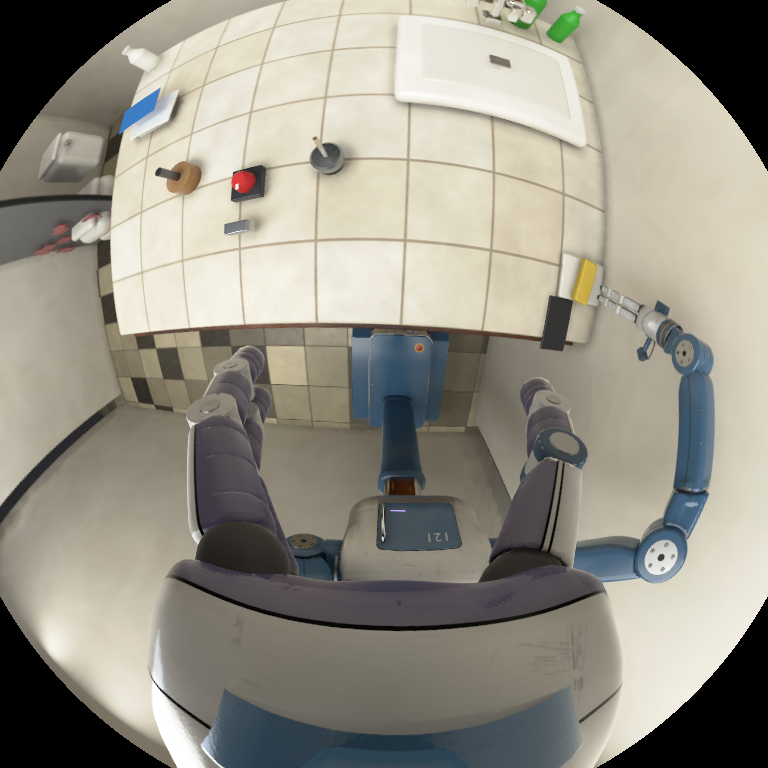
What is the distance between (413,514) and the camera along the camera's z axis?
1.589 feet

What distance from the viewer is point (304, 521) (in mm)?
1128

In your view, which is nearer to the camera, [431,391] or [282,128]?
[282,128]

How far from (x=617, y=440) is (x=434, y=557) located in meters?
0.586

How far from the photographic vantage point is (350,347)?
63.42 inches

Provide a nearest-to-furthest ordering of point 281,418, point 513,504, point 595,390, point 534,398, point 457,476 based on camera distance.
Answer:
point 513,504
point 534,398
point 595,390
point 457,476
point 281,418

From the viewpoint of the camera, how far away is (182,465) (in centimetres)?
133.1

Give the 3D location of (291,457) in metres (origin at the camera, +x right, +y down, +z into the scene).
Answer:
(-0.581, 0.462, 1.549)

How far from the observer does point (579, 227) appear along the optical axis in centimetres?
51.5

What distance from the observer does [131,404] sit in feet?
6.143

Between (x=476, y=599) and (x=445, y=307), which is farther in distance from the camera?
(x=445, y=307)

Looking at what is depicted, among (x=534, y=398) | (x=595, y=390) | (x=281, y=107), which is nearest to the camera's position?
(x=534, y=398)

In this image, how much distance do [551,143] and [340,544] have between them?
113.2cm

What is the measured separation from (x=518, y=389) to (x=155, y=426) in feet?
8.746

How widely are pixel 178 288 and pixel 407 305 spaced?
70.7 centimetres

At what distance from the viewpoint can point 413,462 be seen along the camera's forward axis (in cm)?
95.2

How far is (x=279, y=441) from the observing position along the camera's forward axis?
1683 millimetres

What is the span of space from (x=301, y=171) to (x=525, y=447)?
1.304m

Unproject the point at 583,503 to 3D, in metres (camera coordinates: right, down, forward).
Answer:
(0.633, 0.379, 0.611)

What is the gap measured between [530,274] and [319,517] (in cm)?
131.4

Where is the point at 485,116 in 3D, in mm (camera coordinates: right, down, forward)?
(267, -703, 400)

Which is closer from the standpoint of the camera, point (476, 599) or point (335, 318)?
point (476, 599)

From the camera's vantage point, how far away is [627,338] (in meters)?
0.488
